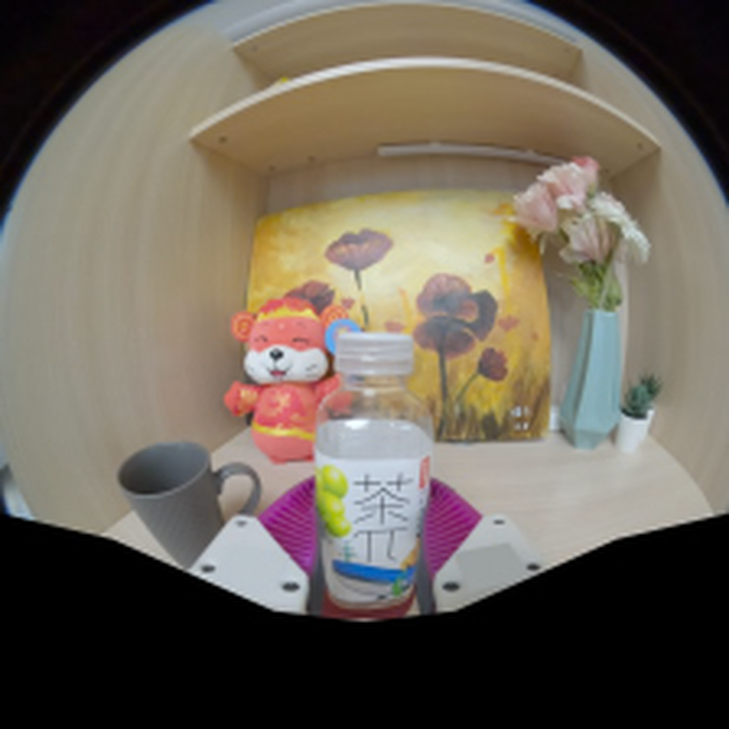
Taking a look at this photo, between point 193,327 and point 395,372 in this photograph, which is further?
point 193,327

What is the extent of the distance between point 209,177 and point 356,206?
257 millimetres

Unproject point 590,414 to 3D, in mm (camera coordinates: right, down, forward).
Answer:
(313, 71, 296)

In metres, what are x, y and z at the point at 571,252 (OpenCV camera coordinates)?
(0.283, -0.153, 0.290)

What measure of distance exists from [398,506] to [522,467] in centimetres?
29.4

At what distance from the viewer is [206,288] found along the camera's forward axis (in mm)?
376

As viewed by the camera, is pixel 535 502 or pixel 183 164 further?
pixel 183 164

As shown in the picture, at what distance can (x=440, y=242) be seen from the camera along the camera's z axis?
0.39 m

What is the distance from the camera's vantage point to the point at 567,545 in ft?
0.54

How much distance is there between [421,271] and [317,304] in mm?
170

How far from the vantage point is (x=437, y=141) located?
0.37 metres

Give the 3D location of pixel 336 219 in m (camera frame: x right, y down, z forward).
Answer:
(-0.048, -0.243, 0.436)

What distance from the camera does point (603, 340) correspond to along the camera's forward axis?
0.28 meters

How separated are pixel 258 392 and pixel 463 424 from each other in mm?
293

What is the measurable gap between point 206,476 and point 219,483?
26 mm

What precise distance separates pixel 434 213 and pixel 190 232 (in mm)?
372

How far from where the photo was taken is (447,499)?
0.387 feet

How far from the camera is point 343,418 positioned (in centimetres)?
11.1

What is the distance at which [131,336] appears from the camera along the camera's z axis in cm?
24.6

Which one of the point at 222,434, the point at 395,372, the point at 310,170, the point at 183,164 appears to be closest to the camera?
the point at 395,372

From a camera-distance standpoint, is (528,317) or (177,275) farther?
(528,317)

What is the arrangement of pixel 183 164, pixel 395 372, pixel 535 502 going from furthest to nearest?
pixel 183 164 > pixel 535 502 > pixel 395 372

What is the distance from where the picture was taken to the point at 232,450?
40.6cm
